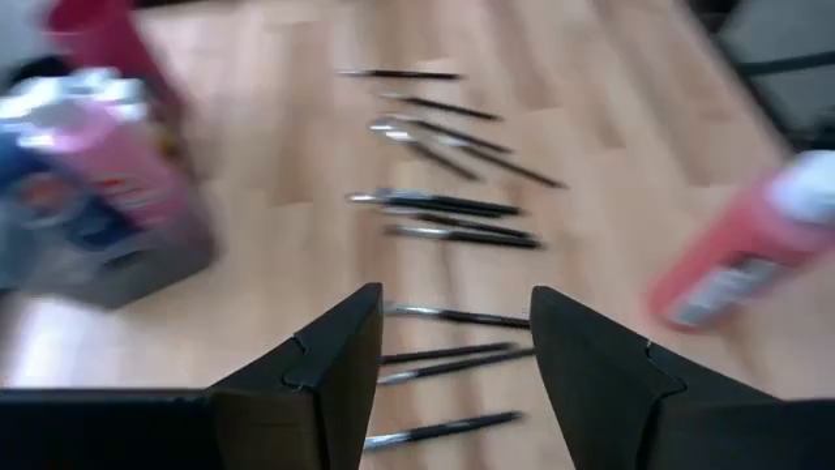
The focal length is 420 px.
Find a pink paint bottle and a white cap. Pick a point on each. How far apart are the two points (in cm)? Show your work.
Pink paint bottle: at (770, 236), depth ≈ 20.7 cm
White cap: at (801, 191), depth ≈ 19.5 cm
Offset in the image plane ≈ 2.2 cm
Depth offset = 20.7 - 19.5 = 1.2 cm
Total distance = sqrt(offset in the image plane^2 + depth offset^2) = sqrt(2.2^2 + 1.2^2) = 2.5 cm
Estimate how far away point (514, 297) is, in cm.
34.2
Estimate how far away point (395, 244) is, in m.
0.376
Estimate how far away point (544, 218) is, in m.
0.375
